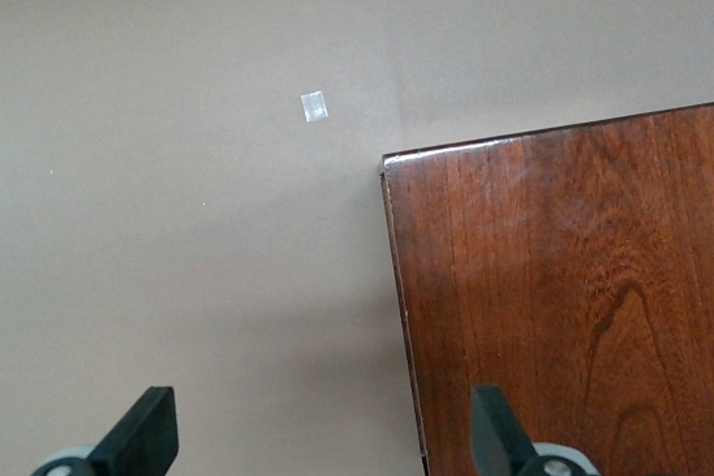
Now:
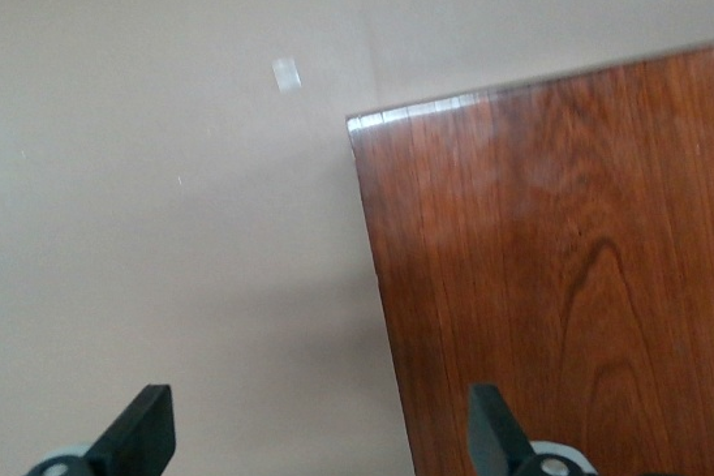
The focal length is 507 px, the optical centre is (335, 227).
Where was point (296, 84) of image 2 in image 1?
[323, 115]
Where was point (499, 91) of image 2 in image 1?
[532, 135]
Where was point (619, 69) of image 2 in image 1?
[648, 118]
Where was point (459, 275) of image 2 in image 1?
[487, 312]
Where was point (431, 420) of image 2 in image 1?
[454, 456]
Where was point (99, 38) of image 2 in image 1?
[133, 63]
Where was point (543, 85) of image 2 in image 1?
[575, 130]
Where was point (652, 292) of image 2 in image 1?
[676, 337]
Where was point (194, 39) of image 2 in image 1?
[226, 68]
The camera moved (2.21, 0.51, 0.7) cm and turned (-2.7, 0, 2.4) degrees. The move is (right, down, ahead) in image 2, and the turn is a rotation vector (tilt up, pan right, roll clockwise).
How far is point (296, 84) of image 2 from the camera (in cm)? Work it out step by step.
In image 1: (323, 115)
Lens distortion: small
Without the rotation = (323, 115) rotated by (2.7, 0, -2.4) degrees = (318, 90)
Disparity in x = 318 − 296 = 22 px
Pixels from centre = 318 − 335 = -17 px
Depth = (focal length × move right − pixels from centre × move ahead) ÷ disparity = (507 × 2.21 − (-17) × 0.7) ÷ 22 = (1120.47 − (-11.9)) ÷ 22 = 1132.37 ÷ 22 = 51.5 cm
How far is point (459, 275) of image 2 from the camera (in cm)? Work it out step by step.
In image 1: (487, 312)
Lens distortion: small
Without the rotation = (487, 312) rotated by (2.7, 0, -2.4) degrees = (489, 281)
Disparity in x = 489 − 459 = 30 px
Pixels from centre = 489 − 335 = 154 px
Depth = (focal length × move right − pixels from centre × move ahead) ÷ disparity = (507 × 2.21 − 154 × 0.7) ÷ 30 = (1120.47 − 107.8) ÷ 30 = 1012.67 ÷ 30 = 33.8 cm
